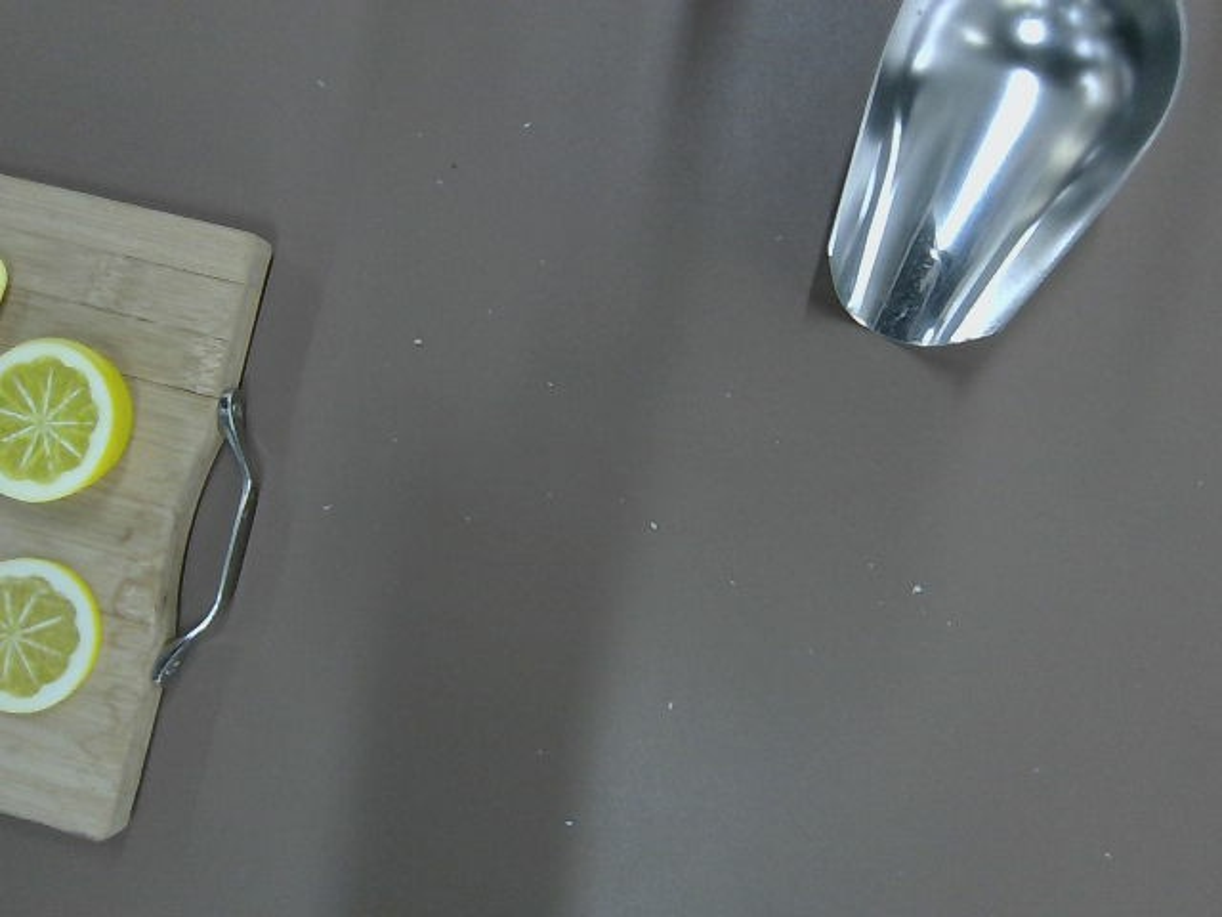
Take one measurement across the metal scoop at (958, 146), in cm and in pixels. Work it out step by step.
Physical span ~ 9.3 cm
Endpoints: (863, 117), (1113, 194)
Span in pixels = sqrt((1113 - 863)**2 + (194 - 117)**2) = 262 px
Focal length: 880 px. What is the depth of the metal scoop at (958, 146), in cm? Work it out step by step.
Depth = focal length * physical span / span in pixels = 880 * 9.3 / 262 = 31.2 cm
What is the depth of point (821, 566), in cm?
33.9
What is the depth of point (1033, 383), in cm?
33.8
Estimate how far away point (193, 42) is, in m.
0.359
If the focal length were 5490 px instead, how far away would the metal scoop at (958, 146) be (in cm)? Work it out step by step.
Depth = focal length * physical span / span in pixels = 5490 * 9.3 / 262 = 194.9 cm
